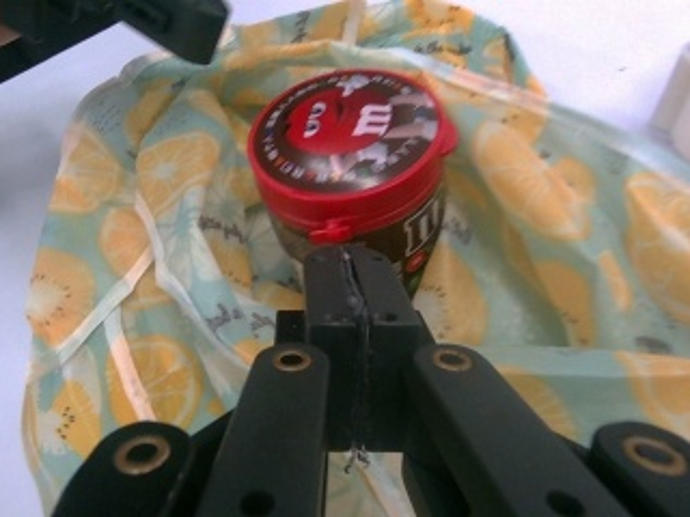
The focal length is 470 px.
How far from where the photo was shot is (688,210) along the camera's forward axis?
0.159m

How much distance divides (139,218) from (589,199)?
0.180m

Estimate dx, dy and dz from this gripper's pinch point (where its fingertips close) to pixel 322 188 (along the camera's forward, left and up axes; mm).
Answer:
(24, 5, 27)

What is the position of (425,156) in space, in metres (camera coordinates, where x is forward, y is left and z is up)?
(0.140, -0.023, 0.030)

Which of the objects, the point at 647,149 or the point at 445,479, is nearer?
the point at 445,479

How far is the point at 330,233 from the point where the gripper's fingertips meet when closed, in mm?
30

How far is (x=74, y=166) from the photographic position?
207mm

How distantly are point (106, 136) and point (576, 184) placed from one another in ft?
0.689

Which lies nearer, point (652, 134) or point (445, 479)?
point (445, 479)

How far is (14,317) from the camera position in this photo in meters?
0.219

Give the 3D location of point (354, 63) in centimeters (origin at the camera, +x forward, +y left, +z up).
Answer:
(21.1, -0.4, 8.8)

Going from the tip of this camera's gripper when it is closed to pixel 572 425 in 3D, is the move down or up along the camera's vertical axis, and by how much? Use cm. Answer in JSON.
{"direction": "down", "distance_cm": 3.9}

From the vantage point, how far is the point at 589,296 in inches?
5.82

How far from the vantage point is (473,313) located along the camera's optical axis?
0.156 m

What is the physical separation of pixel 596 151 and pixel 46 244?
0.216m

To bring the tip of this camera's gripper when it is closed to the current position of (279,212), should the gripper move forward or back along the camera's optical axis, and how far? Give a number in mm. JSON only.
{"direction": "forward", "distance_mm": 34}

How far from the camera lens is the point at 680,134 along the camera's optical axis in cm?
21.5

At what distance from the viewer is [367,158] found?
5.50 inches

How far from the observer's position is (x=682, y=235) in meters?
0.155

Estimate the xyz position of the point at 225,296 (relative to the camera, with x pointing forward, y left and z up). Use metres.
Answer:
(0.158, 0.041, -0.013)

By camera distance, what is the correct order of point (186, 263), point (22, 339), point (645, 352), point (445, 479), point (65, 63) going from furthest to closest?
point (65, 63) > point (22, 339) > point (186, 263) > point (645, 352) > point (445, 479)

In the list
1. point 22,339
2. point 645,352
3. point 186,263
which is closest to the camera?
point 645,352

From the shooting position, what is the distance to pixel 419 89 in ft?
0.518

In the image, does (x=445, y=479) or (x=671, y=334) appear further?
(x=671, y=334)

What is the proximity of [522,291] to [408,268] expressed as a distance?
0.037 metres

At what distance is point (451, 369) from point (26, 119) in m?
0.373

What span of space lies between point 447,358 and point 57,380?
0.516 ft
